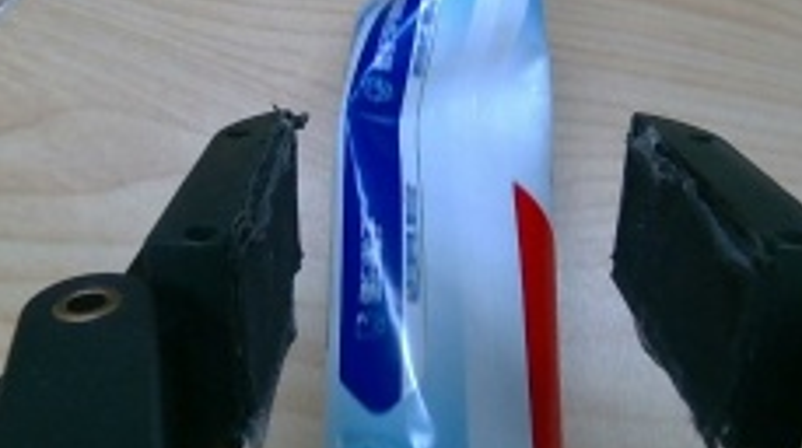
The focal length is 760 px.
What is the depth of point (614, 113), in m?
0.186
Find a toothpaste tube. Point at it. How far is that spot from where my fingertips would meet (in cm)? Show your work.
Where the fingertips would meet: pixel (458, 191), depth: about 11.2 cm
Toothpaste tube: pixel (443, 337), depth: about 12.5 cm
Ahead = object depth - fingertip depth = 12.5 - 11.2 = 1.3 cm
Right of the fingertips: about -0.1 cm
Down from the fingertips: about 2.5 cm
Straight-line distance = sqrt(ahead^2 + right^2 + down^2) = sqrt(1.3^2 + (-0.1)^2 + 2.5^2) = 2.8 cm
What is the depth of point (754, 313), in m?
0.072
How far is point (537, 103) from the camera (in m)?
0.159
